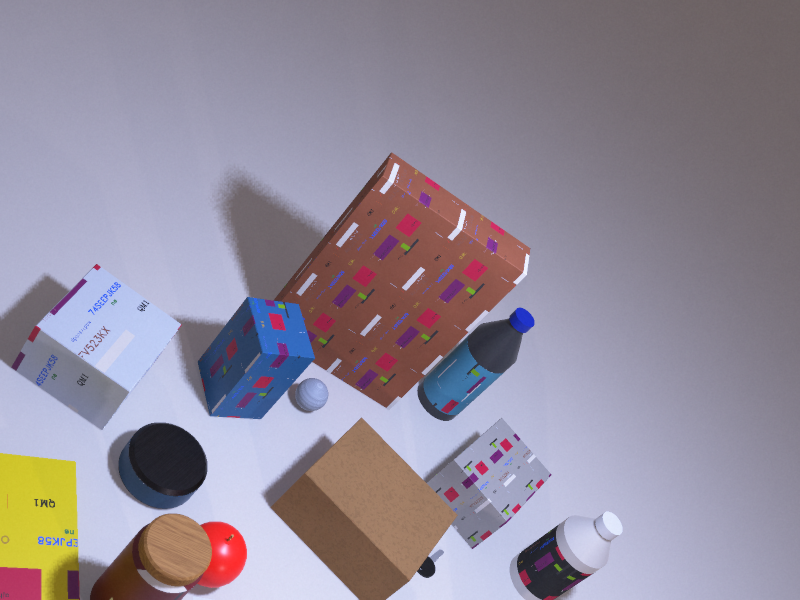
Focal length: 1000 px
- how far the ball near x=311, y=394 from the surface at x=415, y=263
Answer in a sentence.
- It's about 19.9 cm.
- Is the jar near x=157, y=562 nearer the camera than the key near x=429, y=565, or is it the reverse? Answer in a sentence.
- Pretty sure it's the jar.
- How far does the box near x=401, y=281 lie from the point of view of this shot? Tell me briefly.
- 116.3 cm or so.
- What's the camera's distance to the surface at x=49, y=572? Tell me briefly.
- 88.7 cm.
- Measured from the camera, is the ball near x=311, y=394 farther than the surface at x=207, y=553? Yes or no?
- yes
- farther from camera: the surface at x=415, y=263 or the surface at x=371, y=167? Tell me briefly.
- the surface at x=371, y=167
- Which is more close to camera, the surface at x=493, y=315 or the surface at x=757, y=285? Tell me briefly.
- Looks like the surface at x=493, y=315.
- what is distance of the surface at x=305, y=358 to the camera
Answer in a sentence.
- I'd estimate 107.9 cm.
